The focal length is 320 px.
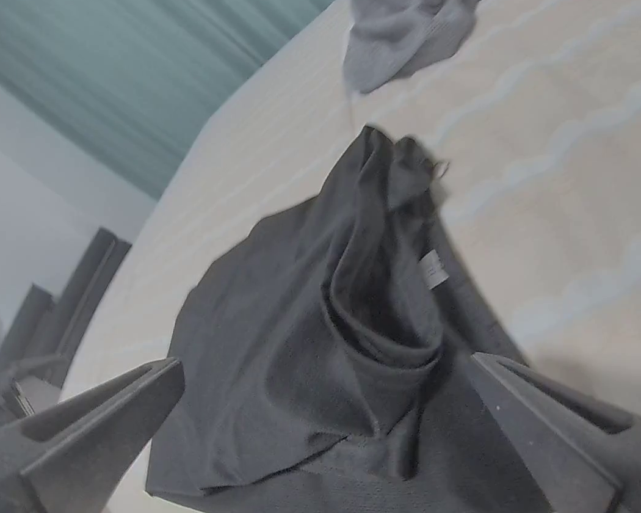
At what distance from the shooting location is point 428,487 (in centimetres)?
11.1

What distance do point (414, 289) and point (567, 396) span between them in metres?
0.10

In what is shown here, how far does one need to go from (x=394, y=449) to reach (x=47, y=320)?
8.196 feet

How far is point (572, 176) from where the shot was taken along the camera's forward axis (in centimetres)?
12.8

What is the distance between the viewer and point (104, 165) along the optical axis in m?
2.18

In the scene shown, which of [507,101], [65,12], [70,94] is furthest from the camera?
[70,94]

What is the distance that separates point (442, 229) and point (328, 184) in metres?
0.11

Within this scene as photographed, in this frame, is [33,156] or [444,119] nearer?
[444,119]

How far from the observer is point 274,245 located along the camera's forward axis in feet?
0.90

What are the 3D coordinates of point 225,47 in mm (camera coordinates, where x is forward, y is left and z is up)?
(1385, 503, 1076)

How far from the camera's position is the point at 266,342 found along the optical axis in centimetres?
21.6

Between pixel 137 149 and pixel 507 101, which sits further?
pixel 137 149

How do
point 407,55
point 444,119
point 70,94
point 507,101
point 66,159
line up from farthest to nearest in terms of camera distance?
point 66,159 → point 70,94 → point 407,55 → point 444,119 → point 507,101

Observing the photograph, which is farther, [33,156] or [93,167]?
[93,167]

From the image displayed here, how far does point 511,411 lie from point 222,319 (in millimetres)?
253

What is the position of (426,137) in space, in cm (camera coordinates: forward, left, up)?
(22.2, -8.1, 8.8)

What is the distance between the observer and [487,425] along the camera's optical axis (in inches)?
4.27

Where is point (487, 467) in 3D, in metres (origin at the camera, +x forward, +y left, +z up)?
(0.101, -0.061, -0.081)

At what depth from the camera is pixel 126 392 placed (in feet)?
0.23

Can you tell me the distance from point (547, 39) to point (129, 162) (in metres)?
2.62

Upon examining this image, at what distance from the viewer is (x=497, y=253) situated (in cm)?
14.6

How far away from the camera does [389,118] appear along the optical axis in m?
0.27

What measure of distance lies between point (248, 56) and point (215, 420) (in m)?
1.69
